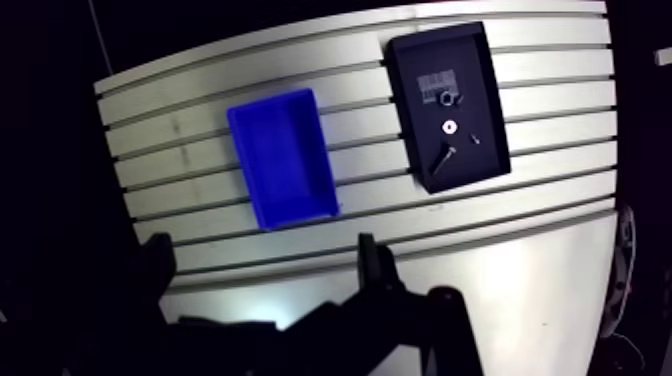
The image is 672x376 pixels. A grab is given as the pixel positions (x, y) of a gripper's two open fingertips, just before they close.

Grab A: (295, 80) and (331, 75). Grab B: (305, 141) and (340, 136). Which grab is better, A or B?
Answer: B

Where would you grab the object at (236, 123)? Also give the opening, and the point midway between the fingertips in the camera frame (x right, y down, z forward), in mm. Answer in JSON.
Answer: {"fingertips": [[303, 143], [342, 133]], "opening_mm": 50, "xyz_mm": [-11, -72, 459]}

